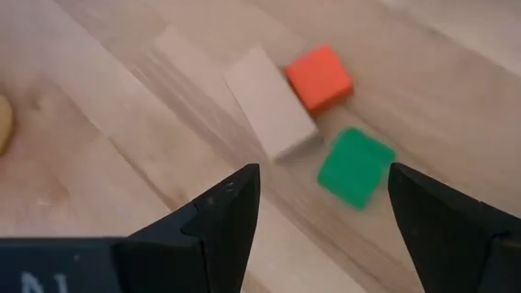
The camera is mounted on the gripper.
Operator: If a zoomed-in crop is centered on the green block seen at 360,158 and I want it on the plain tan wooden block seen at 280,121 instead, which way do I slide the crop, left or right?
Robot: left
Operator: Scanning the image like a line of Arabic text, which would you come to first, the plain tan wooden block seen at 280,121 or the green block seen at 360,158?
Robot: the green block
